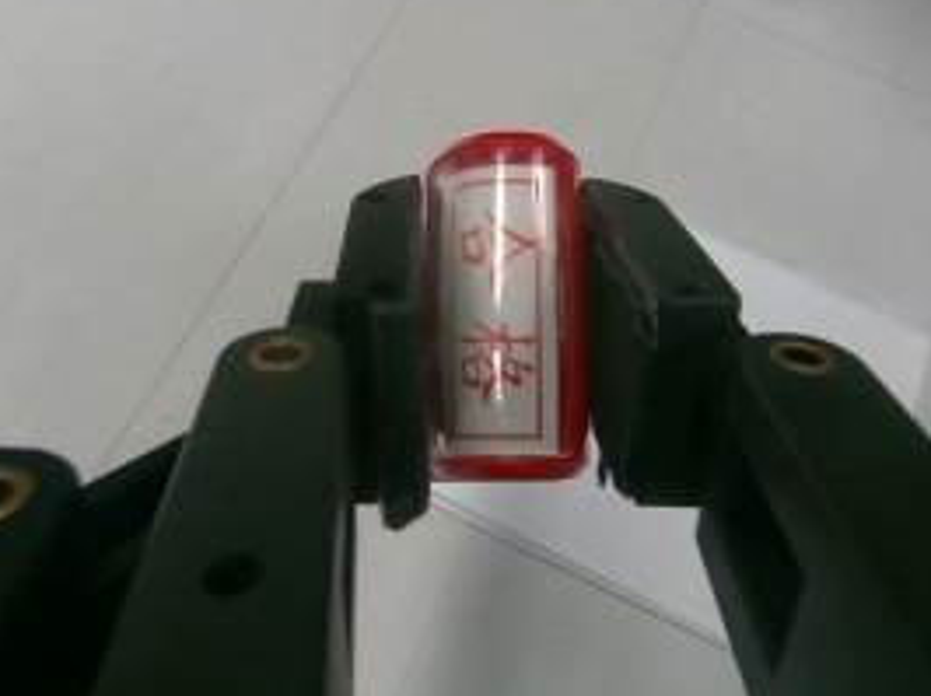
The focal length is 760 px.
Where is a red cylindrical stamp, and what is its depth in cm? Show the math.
Pixel: (505, 309)
Edges: (503, 134), (508, 477)
Size in the image = sqrt((508 - 503)^2 + (477 - 134)^2) = 343 px
Real size ≈ 4.7 cm
Distance from the camera = focal length * real size / size in the image = 760 * 4.7 / 343 = 10.4 cm
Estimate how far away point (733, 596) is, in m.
0.079
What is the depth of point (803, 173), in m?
0.243
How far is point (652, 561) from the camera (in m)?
0.192
